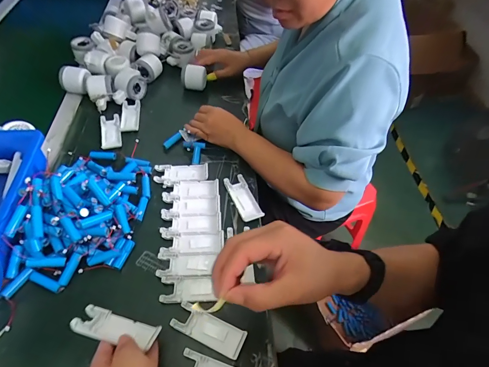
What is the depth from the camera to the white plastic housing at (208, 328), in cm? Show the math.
Edges: (172, 319), (239, 352)
True span across the line of sight ≈ 10.8 cm
Span in the image = √((239 − 172)² + (352 − 319)²) = 75 px
Focal length ≈ 300 px
Distance = focal length × true span / span in the image = 300 × 10.8 / 75 = 43.2 cm
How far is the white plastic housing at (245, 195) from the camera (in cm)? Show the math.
Edges: (227, 178), (251, 221)
True span across the line of sight ≈ 9.3 cm
Span in the image = √((251 − 227)² + (221 − 178)²) = 49 px
Distance = focal length × true span / span in the image = 300 × 9.3 / 49 = 56.9 cm
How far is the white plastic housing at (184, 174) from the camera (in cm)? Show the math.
Edges: (153, 176), (208, 174)
True span across the line of sight ≈ 11.1 cm
Span in the image = √((208 − 153)² + (176 − 174)²) = 55 px
Distance = focal length × true span / span in the image = 300 × 11.1 / 55 = 60.5 cm
